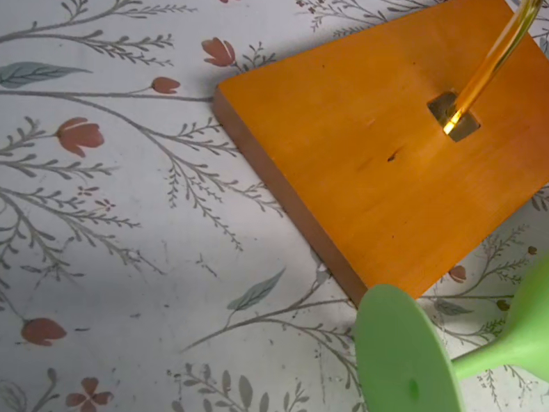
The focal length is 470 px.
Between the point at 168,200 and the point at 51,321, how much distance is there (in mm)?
59

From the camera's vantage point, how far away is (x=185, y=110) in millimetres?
239

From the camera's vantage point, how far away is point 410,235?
8.24 inches

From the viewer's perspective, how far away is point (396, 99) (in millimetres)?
244

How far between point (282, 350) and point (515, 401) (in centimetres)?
11.9

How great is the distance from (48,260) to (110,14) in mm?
111

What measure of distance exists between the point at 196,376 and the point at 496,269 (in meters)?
0.159

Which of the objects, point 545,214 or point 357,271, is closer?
point 357,271

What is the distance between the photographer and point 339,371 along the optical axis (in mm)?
196

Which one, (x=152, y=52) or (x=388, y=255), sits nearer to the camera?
(x=388, y=255)

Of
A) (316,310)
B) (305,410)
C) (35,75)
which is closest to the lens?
(305,410)

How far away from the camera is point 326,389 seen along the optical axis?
0.191 m

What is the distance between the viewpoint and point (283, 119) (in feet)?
0.727

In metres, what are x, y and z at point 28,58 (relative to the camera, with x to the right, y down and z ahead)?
(-0.090, -0.051, 0.235)

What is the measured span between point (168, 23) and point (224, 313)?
0.134 meters

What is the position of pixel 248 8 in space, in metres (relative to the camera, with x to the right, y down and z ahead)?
(-0.009, -0.093, 0.276)

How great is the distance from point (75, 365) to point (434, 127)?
0.606ft

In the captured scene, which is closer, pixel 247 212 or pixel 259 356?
pixel 259 356

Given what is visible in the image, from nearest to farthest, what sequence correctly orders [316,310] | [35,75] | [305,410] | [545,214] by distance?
[305,410] < [316,310] < [35,75] < [545,214]

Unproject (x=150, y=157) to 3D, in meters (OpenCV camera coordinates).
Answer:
(-0.047, -0.017, 0.225)

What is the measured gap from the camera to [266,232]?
21.9 cm

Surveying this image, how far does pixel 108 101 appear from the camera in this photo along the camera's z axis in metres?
0.233

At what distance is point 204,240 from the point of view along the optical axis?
212 mm
